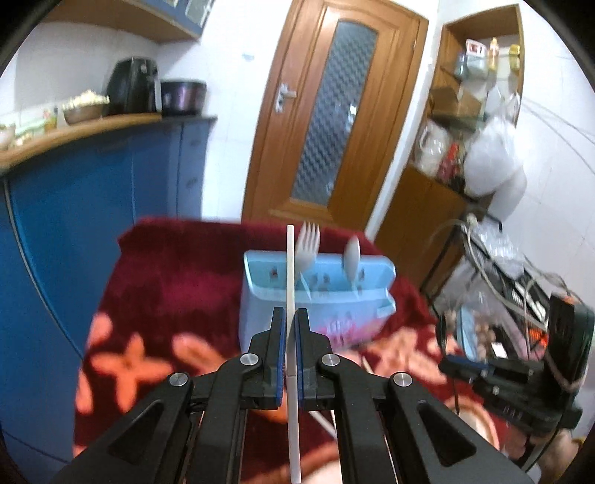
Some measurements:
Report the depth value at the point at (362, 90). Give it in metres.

about 1.072 m

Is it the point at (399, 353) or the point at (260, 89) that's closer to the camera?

the point at (399, 353)

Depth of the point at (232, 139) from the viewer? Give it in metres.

about 1.252 m

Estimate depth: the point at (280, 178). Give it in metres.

about 1.399 m

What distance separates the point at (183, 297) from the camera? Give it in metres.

about 0.295 m

